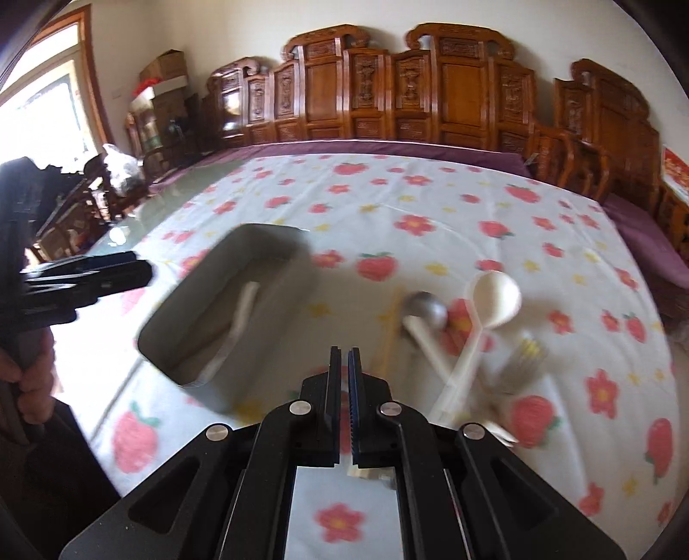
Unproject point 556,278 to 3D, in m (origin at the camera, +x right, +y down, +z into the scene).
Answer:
(0.276, -0.015, 0.261)

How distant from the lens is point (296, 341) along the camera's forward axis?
25.2 centimetres

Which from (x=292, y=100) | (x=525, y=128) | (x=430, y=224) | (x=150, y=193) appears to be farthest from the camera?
(x=150, y=193)

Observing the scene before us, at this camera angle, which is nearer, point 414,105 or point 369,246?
point 369,246

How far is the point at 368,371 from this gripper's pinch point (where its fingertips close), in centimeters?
10.0

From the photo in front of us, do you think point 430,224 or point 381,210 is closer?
point 430,224

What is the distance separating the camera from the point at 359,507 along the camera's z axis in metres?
0.14

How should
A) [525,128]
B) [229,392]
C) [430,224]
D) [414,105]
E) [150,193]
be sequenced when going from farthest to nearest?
[150,193] → [414,105] → [525,128] → [430,224] → [229,392]

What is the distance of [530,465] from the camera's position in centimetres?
13.4

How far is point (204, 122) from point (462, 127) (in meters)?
1.74

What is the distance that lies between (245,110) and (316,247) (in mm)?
1580

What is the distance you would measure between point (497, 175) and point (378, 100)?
2.850 feet

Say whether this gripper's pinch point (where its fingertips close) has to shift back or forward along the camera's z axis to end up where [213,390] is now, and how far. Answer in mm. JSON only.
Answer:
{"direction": "forward", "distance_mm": 49}

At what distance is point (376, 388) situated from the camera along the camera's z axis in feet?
0.30

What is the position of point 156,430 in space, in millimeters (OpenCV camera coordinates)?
(-184, 139, 187)

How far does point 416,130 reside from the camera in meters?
1.04

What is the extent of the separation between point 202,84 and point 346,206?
194.9 centimetres

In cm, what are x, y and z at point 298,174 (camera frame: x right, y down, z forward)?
(-10.4, -27.1, 57.1)

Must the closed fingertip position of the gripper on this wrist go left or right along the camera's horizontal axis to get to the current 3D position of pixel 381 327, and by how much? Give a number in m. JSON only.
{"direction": "right", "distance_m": 0.036}

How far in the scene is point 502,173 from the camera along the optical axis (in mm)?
497

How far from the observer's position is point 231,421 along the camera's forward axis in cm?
19.7

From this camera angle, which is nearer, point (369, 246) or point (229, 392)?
point (229, 392)

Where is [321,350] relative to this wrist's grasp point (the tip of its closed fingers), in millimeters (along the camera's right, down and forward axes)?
(-21, 19, 112)

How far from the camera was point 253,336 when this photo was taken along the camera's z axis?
213mm

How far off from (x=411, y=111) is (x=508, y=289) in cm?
113.9

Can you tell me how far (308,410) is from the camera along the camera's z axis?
0.248 feet

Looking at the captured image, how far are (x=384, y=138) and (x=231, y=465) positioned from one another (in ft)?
4.44
